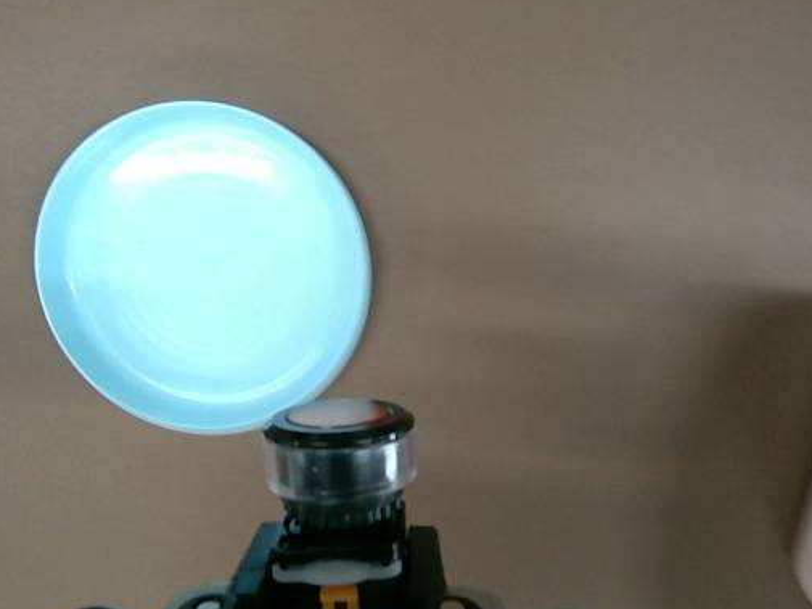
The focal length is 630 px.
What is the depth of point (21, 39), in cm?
33.3
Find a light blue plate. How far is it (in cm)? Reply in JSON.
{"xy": [203, 248], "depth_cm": 35.5}
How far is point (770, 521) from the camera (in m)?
0.418
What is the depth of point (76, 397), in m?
0.382
